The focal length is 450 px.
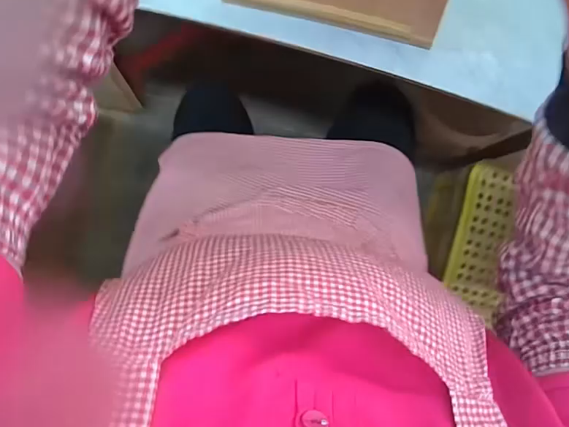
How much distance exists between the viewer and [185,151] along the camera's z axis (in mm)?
637

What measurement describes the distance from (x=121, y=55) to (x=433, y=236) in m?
0.849

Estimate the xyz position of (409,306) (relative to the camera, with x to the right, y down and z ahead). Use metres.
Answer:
(0.067, 0.052, 0.235)

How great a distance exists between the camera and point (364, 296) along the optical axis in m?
0.217

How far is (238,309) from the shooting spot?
0.198 m

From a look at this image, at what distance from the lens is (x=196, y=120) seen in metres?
0.767

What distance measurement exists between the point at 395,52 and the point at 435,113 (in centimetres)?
33.6

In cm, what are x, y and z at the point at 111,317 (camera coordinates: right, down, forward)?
(-8.5, 5.5, 21.2)

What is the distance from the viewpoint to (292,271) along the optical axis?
0.226 metres

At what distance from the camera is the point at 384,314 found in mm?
212

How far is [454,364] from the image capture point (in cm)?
22.6

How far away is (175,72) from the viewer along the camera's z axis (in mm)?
1207

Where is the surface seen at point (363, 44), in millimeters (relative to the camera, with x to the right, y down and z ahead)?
(87, -178, 454)

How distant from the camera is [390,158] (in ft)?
2.058
